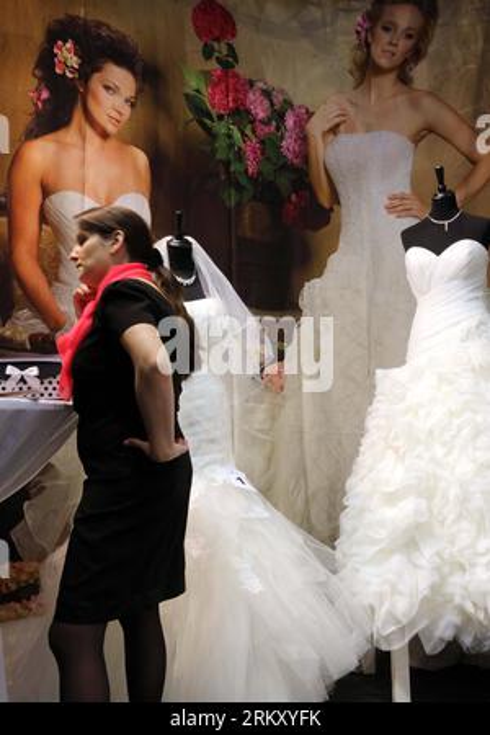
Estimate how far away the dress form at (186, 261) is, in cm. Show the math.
Opposite edges: (176, 211), (198, 299)
Actual size ≈ 29.9 cm
Size in the image = √((198 - 176)² + (299 - 211)²) = 91 px
Focal length ≈ 870 px
Depth = focal length × actual size / size in the image = 870 × 29.9 / 91 = 285.9 cm
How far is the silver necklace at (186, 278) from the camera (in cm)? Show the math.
Opposite edges: (173, 277), (197, 277)
Actual size ≈ 7.8 cm
Size in the image = 197 - 173 = 24 px
Depth = focal length × actual size / size in the image = 870 × 7.8 / 24 = 282.8 cm
